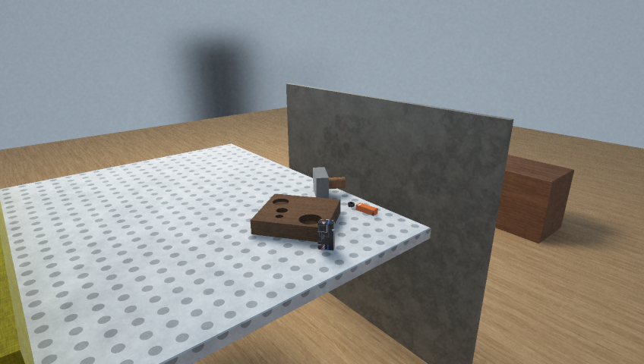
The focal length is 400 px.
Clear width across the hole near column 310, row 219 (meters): 0.052 m
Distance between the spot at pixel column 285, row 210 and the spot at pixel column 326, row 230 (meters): 0.168 m
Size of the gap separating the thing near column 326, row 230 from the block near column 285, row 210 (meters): 0.008 m
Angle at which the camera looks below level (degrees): 21°
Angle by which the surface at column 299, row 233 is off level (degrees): 90°
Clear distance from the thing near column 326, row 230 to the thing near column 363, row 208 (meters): 0.175 m
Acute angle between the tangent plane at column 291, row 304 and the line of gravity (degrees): 0°
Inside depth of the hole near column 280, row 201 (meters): 0.009 m
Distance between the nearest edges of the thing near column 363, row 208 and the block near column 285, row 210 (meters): 0.042 m
